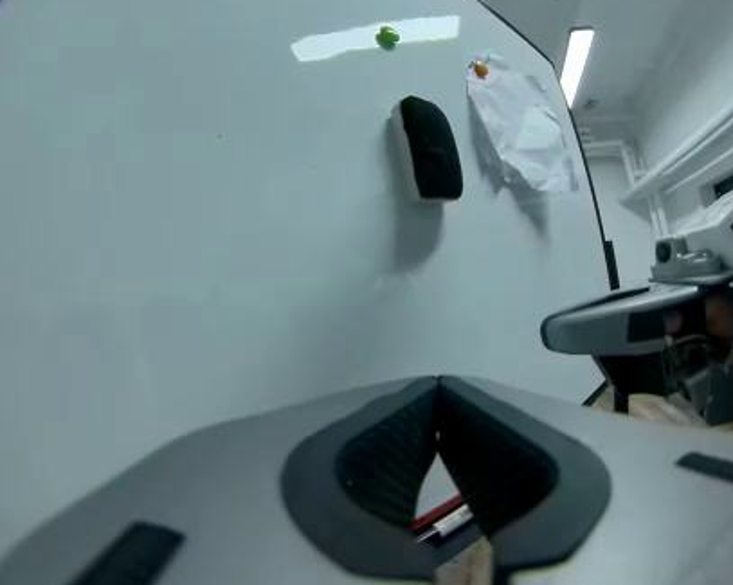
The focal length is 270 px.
Q1. Please give distance of the surface at 366,108 from the eraser at 433,148.
A: 2 inches
B: 9 inches
C: 3 inches
D: 5 inches
A1. C

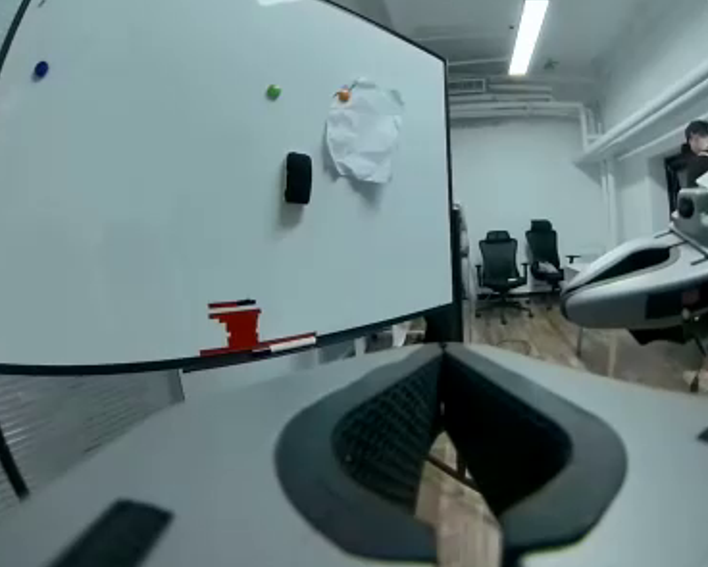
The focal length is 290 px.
Q2. Please give distance of the eraser at 297,177 from the surface at 227,225.
A: 3 inches
B: 7 inches
A2. B

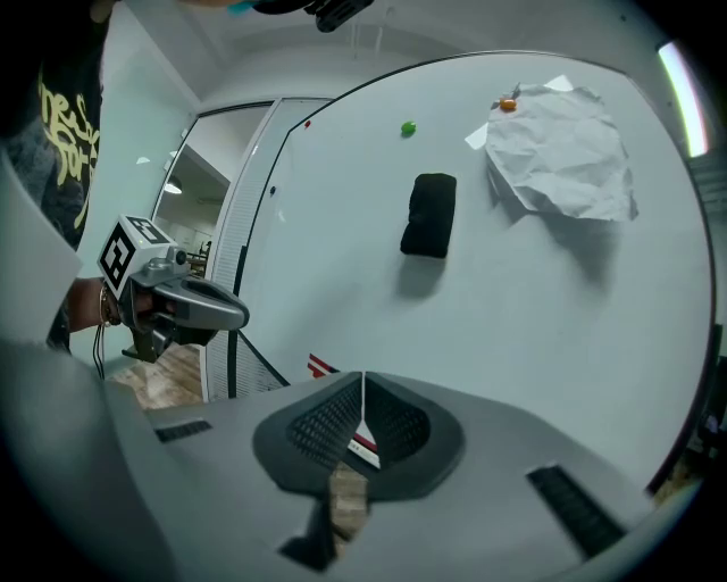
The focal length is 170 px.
Q3. Please give distance of the surface at 416,326 from the green magnet at 408,130.
A: 14 inches
B: 30 inches
C: 67 inches
A3. A

